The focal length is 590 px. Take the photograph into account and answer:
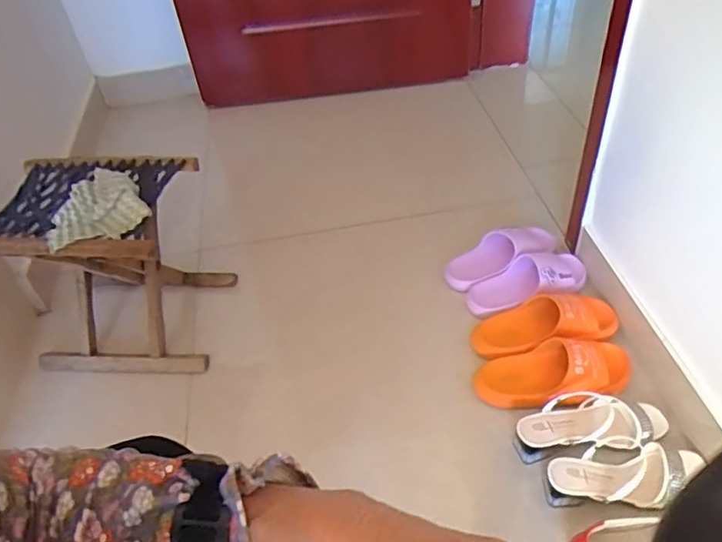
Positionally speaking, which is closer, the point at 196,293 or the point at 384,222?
the point at 196,293

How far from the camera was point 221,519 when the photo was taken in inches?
11.22

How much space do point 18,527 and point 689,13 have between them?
3.247 feet

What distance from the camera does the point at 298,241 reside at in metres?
1.323

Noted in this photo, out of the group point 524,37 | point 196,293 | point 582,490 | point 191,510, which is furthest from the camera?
point 524,37

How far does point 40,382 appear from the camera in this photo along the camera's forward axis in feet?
3.630

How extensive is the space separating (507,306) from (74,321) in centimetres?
91.0

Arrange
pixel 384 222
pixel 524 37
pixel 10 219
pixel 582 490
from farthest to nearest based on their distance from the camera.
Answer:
pixel 524 37 > pixel 384 222 > pixel 10 219 > pixel 582 490

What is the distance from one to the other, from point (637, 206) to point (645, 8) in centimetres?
34.9

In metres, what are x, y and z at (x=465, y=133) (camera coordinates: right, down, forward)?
(0.279, -0.366, 1.556)

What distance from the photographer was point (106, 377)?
1093mm

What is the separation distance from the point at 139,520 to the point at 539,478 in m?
0.727

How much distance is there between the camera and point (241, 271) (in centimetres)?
125.3

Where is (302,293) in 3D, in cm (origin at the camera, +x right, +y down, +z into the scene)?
(-11.9, 4.6, 120.6)

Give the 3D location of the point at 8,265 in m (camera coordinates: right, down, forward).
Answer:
(-0.649, -0.011, 1.097)

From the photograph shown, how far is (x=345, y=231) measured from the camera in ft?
4.403

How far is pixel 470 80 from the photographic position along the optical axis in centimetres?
177.7

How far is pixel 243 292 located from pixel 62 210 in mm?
400

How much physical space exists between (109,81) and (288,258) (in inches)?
32.74

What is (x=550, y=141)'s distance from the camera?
5.872 ft

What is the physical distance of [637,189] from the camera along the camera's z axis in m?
1.039

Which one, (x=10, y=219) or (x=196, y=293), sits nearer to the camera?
(x=10, y=219)

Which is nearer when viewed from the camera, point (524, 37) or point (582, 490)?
point (582, 490)
